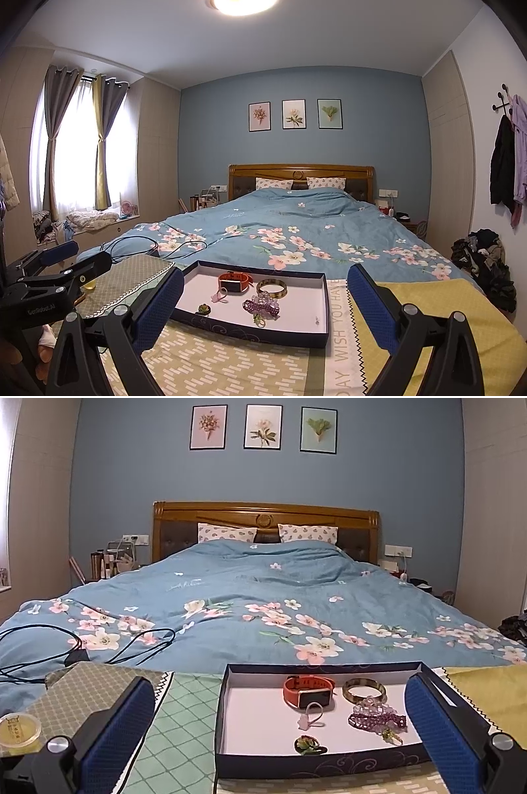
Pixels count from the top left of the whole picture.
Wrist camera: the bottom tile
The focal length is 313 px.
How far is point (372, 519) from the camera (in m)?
2.41
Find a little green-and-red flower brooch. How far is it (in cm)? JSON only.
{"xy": [309, 744], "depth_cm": 29.4}
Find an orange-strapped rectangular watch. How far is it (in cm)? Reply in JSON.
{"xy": [309, 691], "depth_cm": 36.8}
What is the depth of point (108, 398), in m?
2.20
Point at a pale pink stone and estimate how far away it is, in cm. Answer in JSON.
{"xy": [311, 717], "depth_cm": 35.5}
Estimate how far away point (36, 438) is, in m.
1.72
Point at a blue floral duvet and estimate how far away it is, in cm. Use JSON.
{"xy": [235, 598], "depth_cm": 103.3}
